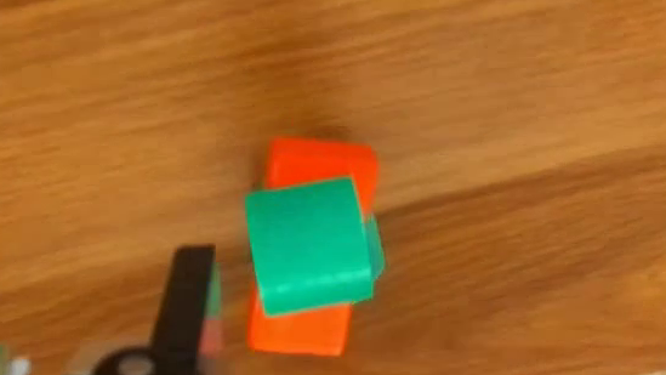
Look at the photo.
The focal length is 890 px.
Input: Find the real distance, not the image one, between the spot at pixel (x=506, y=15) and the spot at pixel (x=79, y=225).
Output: About 15.7 centimetres apart.
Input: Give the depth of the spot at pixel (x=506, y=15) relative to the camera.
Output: Maybe 28.1 centimetres.
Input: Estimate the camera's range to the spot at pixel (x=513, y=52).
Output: Somewhere near 28.6 centimetres.
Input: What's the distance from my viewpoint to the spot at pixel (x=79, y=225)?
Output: 29.9 centimetres from the camera.
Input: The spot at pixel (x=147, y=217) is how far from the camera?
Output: I'd say 30.0 centimetres.
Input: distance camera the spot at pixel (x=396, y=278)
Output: Around 31.7 centimetres.
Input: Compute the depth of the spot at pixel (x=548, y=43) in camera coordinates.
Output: Close to 28.5 centimetres.
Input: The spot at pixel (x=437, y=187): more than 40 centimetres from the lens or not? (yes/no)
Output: no
